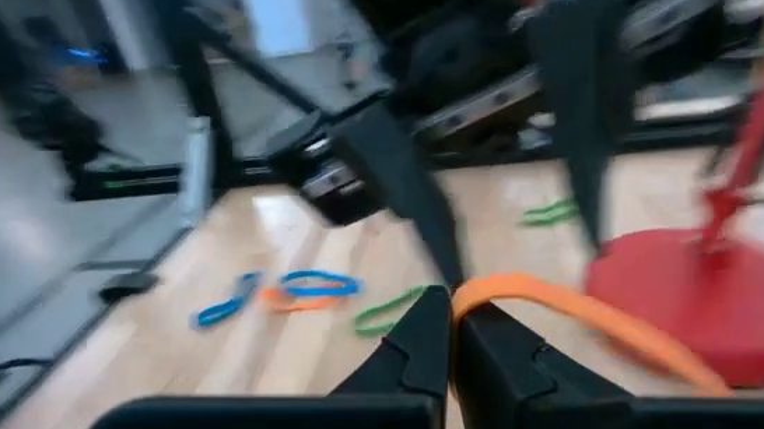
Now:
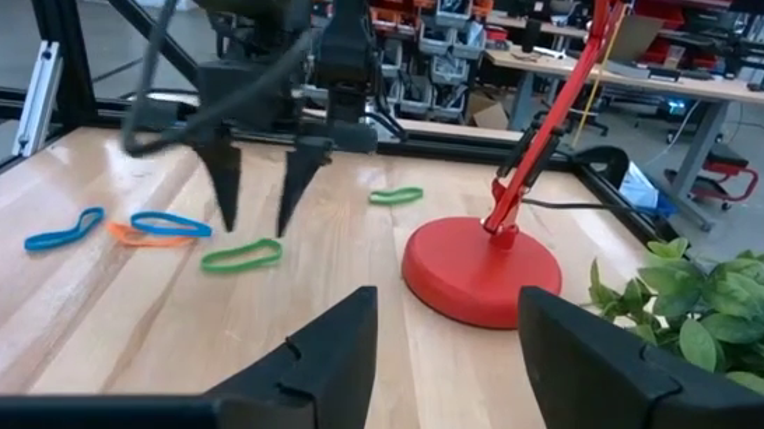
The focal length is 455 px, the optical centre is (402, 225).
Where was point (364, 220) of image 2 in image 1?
[523, 249]
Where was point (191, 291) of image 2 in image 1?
[347, 358]
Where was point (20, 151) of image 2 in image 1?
[188, 223]
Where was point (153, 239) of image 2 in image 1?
[303, 302]
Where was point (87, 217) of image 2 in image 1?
[245, 283]
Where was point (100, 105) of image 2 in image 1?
[245, 164]
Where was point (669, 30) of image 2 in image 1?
out of view
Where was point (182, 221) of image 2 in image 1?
[329, 277]
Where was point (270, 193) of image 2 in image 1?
[411, 231]
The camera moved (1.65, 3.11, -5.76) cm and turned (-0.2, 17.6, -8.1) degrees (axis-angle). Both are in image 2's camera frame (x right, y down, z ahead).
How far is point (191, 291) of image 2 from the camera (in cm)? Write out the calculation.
In image 1: (347, 358)
Lens distortion: small
With the camera's turn undone = (347, 358) rotated by (0.2, -17.6, 8.1) degrees = (174, 349)
Parallax in y = 349 − 291 = 58 px
Pixels from centre = 349 − 225 = 124 px
Depth = (focal length × move down − pixels from centre × move ahead) / parallax = (455 × 3.11 − 124 × (-5.76)) / 58 = (1415.05 − (-714.24)) / 58 = 2129.29 / 58 = 36.7 cm
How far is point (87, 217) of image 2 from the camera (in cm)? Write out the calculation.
In image 1: (245, 283)
Lens distortion: small
With the camera's turn undone = (245, 283) rotated by (0.2, -17.6, 8.1) degrees = (56, 254)
Parallax in y = 254 − 217 = 37 px
Pixels from centre = 254 − 225 = 29 px
Depth = (focal length × move down − pixels from centre × move ahead) / parallax = (455 × 3.11 − 29 × (-5.76)) / 37 = (1415.05 − (-167.04)) / 37 = 1582.09 / 37 = 42.8 cm
